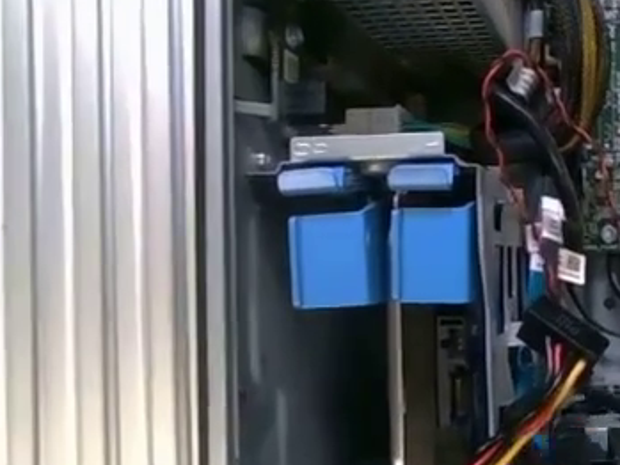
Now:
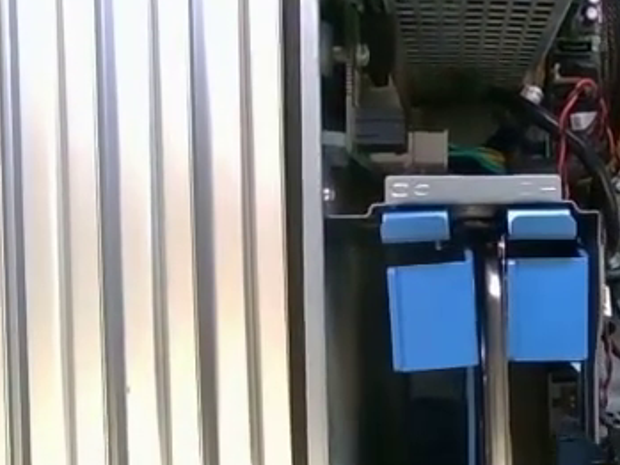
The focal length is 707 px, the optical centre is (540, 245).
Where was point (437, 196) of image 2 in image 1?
[334, 153]
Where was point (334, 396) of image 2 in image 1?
[239, 327]
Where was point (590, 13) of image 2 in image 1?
out of view
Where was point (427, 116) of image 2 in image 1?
[427, 101]
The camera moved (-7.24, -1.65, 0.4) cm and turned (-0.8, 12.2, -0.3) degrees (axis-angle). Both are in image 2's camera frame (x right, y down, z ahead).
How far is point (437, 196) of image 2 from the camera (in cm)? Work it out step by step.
Same point in image 1: (334, 153)
Lens distortion: small
With the camera's turn undone = (334, 153) rotated by (0.8, -12.2, 0.3) degrees = (157, 132)
Disparity in x = 157 - 437 = -280 px
Pixels from centre = 157 - 540 = -383 px
Depth = (focal length * move right - pixels from centre * move ahead) / disparity = (707 * (-7.24) - (-383) * 0.4) / (-280) = (-5118.68 - (-153.2)) / (-280) = -4965.48 / (-280) = 17.7 cm
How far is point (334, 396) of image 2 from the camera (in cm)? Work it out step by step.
Same point in image 1: (239, 327)
Lens distortion: small
With the camera's turn undone = (239, 327) rotated by (0.8, -12.2, 0.3) degrees = (40, 325)
Disparity in x = 40 - 334 = -294 px
Pixels from centre = 40 - 540 = -500 px
Depth = (focal length * move right - pixels from centre * move ahead) / disparity = (707 * (-7.24) - (-500) * 0.4) / (-294) = (-5118.68 - (-200)) / (-294) = -4918.68 / (-294) = 16.7 cm
